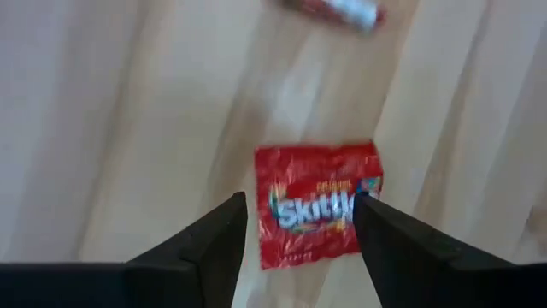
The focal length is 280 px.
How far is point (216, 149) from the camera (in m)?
0.154
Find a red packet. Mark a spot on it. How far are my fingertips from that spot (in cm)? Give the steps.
Where the fingertips would meet: at (301, 205), depth ≈ 11.0 cm
Red packet: at (312, 176), depth ≈ 15.3 cm
Forward = object depth - fingertip depth = 15.3 - 11.0 = 4.3 cm
Right of the fingertips ≈ 1.0 cm
Down from the fingertips ≈ -0.8 cm
Distance = sqrt(forward^2 + right^2 + down^2) = sqrt(4.3^2 + 1.0^2 + (-0.8)^2) = 4.5 cm
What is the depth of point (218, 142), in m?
0.154
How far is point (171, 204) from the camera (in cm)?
15.4
